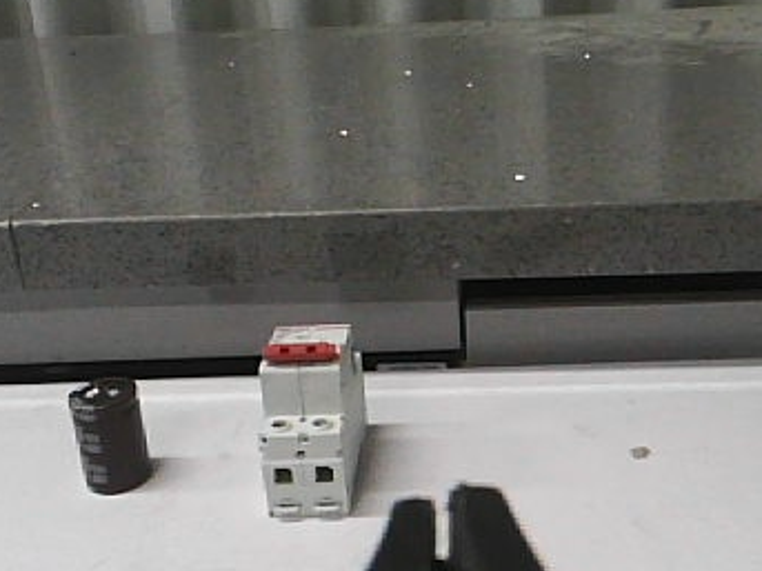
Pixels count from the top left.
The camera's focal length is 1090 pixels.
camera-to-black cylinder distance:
483 mm
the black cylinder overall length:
52 mm
